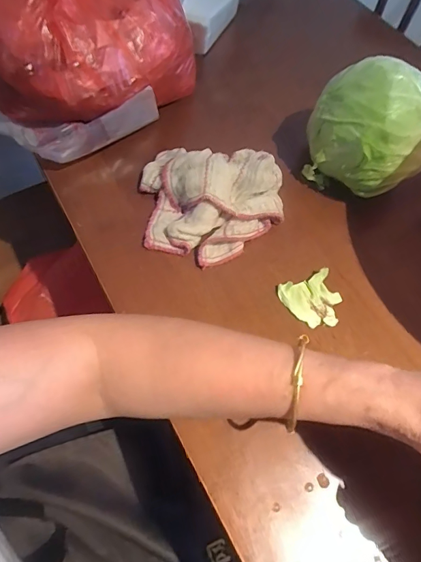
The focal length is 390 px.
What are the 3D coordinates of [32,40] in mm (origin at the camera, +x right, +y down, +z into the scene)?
(-174, -235, 365)

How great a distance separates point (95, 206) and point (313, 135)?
0.824ft

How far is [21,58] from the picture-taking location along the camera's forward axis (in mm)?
373

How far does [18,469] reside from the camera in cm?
43.0

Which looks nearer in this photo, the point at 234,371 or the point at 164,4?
the point at 234,371

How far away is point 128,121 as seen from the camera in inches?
16.77

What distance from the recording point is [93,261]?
399 mm

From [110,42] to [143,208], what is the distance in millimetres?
166

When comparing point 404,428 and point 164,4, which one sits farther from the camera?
point 164,4

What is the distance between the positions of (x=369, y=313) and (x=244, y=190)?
0.175 m

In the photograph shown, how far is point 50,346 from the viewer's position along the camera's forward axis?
10.74 inches

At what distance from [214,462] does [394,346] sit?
0.190 meters

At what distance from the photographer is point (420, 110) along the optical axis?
1.162ft

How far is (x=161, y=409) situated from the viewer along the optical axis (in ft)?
0.960

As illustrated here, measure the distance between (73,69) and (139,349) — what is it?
28.3cm

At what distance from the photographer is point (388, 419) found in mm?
243

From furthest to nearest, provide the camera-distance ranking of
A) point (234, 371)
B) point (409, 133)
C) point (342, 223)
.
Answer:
point (342, 223)
point (409, 133)
point (234, 371)

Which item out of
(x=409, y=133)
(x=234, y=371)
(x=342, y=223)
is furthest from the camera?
(x=342, y=223)

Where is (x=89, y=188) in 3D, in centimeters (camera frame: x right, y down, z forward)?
(-14.0, -10.9, 45.1)

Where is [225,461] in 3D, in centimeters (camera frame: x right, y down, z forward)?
(1.2, 14.0, 32.7)

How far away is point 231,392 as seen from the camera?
275mm

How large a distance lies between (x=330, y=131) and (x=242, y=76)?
0.203m

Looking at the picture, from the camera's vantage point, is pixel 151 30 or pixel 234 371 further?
pixel 151 30
